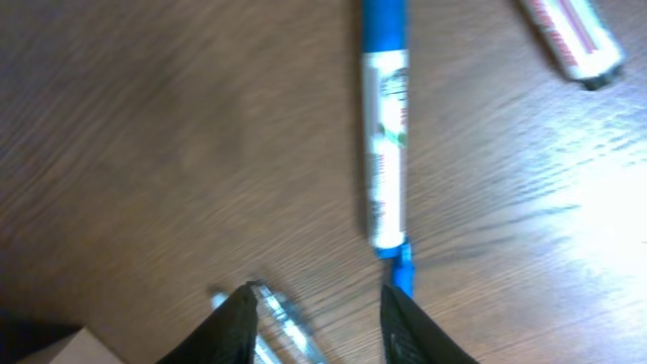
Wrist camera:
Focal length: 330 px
Relative to my gripper, is the blue cap at pixel column 387, row 34 on the left or the right?
Options: right | left
Answer:
right
I need the distance from the fingertips to the blue-capped whiteboard marker.
Options: 20.8 centimetres | 9.7 centimetres
Answer:
9.7 centimetres
How far does the arm still need to advance before the fingertips are even with the blue cap at pixel column 387, row 34?
Options: 1.7 centimetres | 3.4 centimetres | 7.1 centimetres | 14.5 centimetres
Answer:
7.1 centimetres
